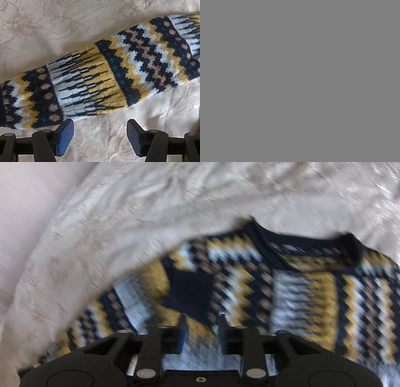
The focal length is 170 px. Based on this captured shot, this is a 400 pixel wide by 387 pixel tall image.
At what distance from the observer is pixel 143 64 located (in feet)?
0.811

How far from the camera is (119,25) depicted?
0.285 metres

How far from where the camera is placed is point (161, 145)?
82mm

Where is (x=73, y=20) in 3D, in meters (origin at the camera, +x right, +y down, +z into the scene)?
(-0.047, -0.107, 0.292)

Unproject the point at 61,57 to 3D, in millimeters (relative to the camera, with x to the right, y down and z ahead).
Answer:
(-57, -35, 254)

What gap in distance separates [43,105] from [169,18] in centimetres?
25.4

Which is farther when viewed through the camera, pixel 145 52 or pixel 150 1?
pixel 150 1

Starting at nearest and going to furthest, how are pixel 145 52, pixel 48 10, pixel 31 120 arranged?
pixel 31 120 → pixel 145 52 → pixel 48 10

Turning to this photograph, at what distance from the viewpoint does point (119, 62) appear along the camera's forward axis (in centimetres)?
24.7

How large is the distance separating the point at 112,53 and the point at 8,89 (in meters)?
0.159

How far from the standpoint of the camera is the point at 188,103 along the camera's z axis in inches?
9.09

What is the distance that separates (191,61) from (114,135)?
0.549 ft

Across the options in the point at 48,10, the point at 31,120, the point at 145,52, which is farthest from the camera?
the point at 48,10

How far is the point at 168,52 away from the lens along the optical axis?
25.1 centimetres

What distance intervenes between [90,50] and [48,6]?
14.0 cm

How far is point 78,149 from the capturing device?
199 millimetres

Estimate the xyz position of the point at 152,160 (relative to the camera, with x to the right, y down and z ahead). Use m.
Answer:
(0.023, 0.036, 0.069)

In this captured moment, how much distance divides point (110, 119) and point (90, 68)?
75mm

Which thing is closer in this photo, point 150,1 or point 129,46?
point 129,46

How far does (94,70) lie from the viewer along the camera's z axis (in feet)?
0.786

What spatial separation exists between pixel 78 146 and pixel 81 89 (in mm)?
76

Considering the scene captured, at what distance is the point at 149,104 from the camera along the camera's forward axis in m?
0.235

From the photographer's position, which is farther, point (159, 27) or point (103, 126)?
point (159, 27)
